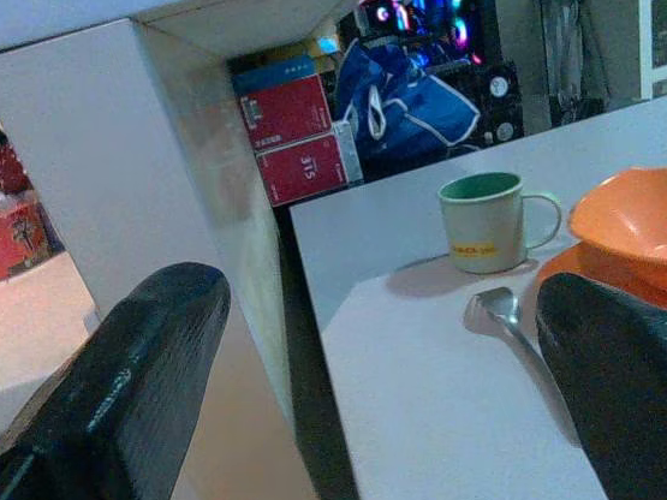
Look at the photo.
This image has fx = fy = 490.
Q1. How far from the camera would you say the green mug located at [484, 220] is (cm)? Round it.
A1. 45 centimeters.

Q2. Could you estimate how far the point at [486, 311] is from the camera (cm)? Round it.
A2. 43 centimeters.

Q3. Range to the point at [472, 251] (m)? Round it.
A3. 0.47 meters.

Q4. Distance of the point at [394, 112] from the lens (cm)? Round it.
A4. 96 centimeters.

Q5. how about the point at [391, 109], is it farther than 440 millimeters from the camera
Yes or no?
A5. Yes.

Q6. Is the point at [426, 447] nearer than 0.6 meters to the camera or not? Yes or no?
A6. Yes.

